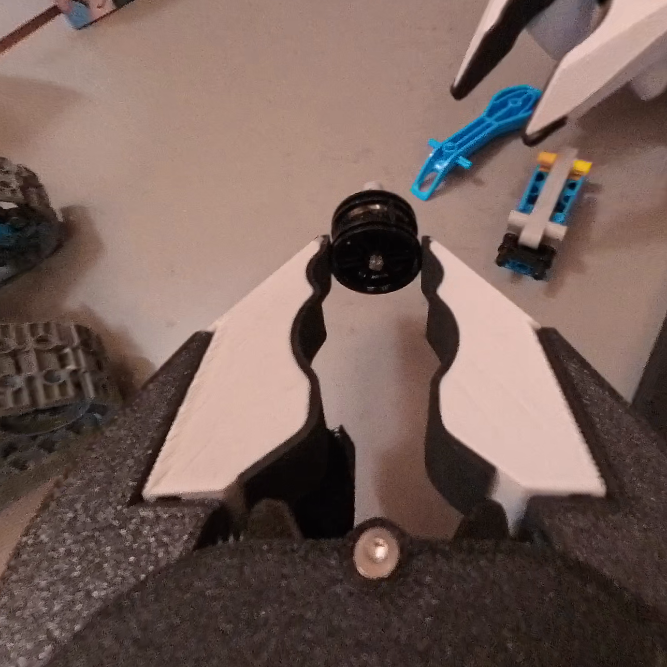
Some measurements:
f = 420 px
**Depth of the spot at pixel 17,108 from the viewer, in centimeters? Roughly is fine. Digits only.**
31

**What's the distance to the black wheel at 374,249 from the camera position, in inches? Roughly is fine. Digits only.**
5

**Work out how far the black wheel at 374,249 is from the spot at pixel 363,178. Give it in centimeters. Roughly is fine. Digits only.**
11

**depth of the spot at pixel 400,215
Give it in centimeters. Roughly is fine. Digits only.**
13

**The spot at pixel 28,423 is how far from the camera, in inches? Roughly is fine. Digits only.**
7

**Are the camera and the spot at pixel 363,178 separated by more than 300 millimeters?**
no

